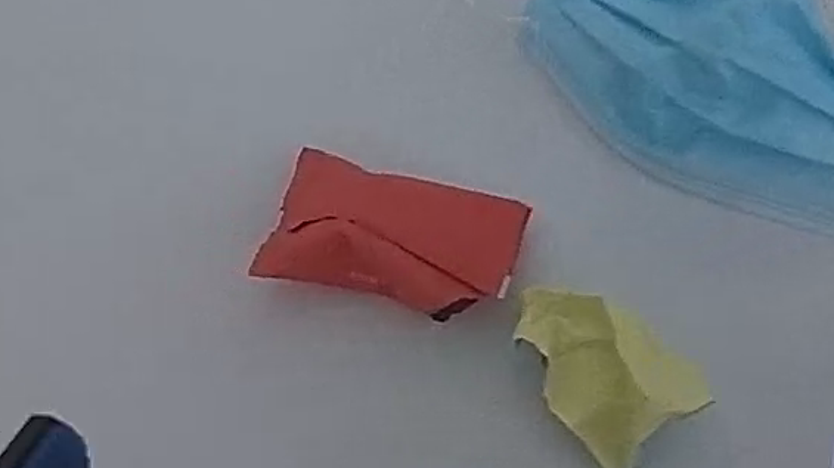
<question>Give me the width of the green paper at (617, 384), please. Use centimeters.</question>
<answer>Approximately 4.0 cm</answer>
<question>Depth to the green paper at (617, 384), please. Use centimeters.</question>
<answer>Approximately 27.2 cm</answer>
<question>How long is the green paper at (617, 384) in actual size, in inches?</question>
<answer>Approximately 2.4 in</answer>
